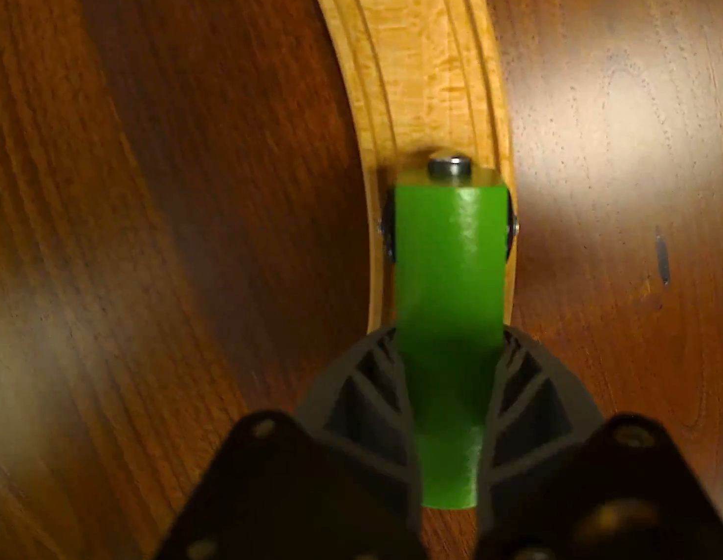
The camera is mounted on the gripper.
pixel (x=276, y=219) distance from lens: 14.5 cm.
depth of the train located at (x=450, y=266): 9.6 cm.
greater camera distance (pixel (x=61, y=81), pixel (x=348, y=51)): Pixel (x=61, y=81).
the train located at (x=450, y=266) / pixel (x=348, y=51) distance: 6.2 cm.
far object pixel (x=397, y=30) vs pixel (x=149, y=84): Pixel (x=149, y=84).
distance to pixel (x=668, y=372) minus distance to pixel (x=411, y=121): 2.5 cm.
